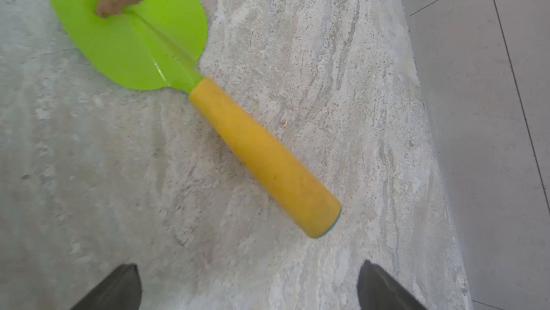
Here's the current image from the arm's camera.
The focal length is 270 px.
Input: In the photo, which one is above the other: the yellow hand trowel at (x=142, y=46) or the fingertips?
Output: The yellow hand trowel at (x=142, y=46)
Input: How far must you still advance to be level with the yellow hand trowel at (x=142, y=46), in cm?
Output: About 7.8 centimeters
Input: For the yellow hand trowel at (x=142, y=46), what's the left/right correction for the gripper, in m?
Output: 0.056 meters left
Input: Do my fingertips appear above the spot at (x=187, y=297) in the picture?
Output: Yes
